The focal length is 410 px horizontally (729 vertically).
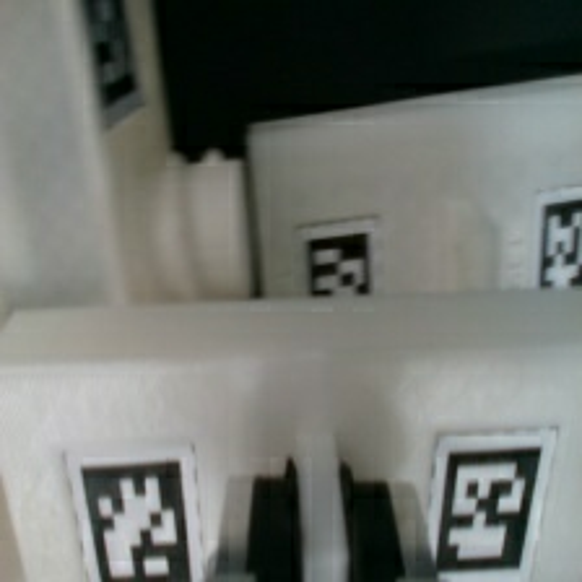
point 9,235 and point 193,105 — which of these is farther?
point 193,105

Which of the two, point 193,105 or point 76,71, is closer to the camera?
point 76,71

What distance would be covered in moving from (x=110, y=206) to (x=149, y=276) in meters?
0.01

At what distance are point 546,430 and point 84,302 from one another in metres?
0.09

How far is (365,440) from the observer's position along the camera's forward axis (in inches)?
2.91

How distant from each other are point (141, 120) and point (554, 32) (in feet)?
0.40

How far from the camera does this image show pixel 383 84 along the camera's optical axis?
5.00 inches

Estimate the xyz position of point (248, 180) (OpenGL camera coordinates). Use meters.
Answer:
(-0.014, 0.018, -0.123)

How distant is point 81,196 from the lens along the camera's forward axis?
8.5 cm

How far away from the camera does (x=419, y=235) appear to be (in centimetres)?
12.7

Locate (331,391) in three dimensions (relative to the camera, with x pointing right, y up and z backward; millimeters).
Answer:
(6, -10, -71)

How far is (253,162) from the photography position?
0.399 ft

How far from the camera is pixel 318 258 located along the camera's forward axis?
0.421 feet

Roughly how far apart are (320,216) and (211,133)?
0.04 meters

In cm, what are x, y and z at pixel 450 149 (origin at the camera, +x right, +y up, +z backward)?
(4.6, 2.3, -12.2)

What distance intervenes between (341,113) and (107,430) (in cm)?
8.1

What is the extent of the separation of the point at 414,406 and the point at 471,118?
6.9 cm

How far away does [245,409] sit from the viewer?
0.07 m

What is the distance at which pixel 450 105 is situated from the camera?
0.394 ft

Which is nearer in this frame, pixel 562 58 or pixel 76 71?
pixel 76 71

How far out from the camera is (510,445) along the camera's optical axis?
75mm
